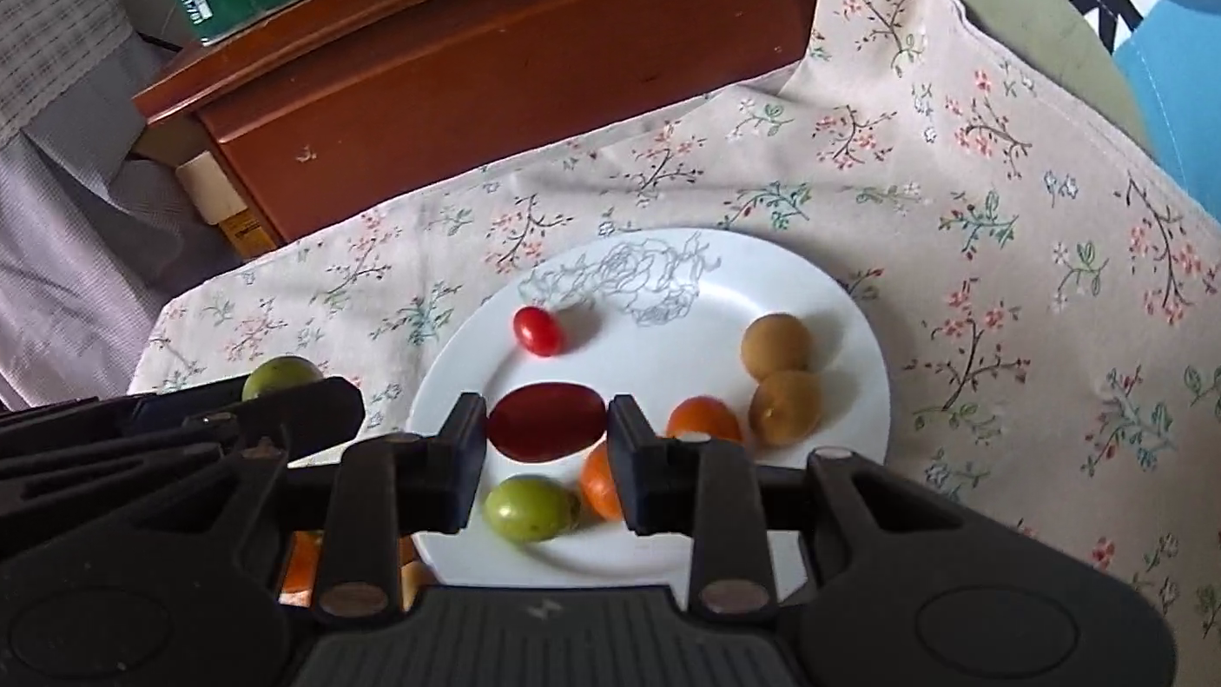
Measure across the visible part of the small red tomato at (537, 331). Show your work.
Physical size ≈ 2.6 cm
Edge pixels: (525, 306), (550, 356)
Size in pixels = sqrt((550 - 525)^2 + (356 - 306)^2) = 56 px
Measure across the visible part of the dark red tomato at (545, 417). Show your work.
Physical size ≈ 1.8 cm
Edge pixels: (544, 382), (548, 461)
Size in pixels = sqrt((548 - 544)^2 + (461 - 382)^2) = 79 px
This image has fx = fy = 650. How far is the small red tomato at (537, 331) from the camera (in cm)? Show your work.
Distance from the camera = focal length * physical size / size in pixels = 650 * 2.6 / 56 = 30.2 cm
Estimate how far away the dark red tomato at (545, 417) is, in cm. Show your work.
Distance from the camera = focal length * physical size / size in pixels = 650 * 1.8 / 79 = 14.8 cm
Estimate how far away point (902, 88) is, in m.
0.323
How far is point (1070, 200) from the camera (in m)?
0.198
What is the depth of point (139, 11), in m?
0.688
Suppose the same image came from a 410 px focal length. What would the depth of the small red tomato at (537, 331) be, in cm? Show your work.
Distance from the camera = focal length * physical size / size in pixels = 410 * 2.6 / 56 = 19.0 cm
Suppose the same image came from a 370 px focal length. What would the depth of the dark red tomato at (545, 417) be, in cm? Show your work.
Distance from the camera = focal length * physical size / size in pixels = 370 * 1.8 / 79 = 8.4 cm
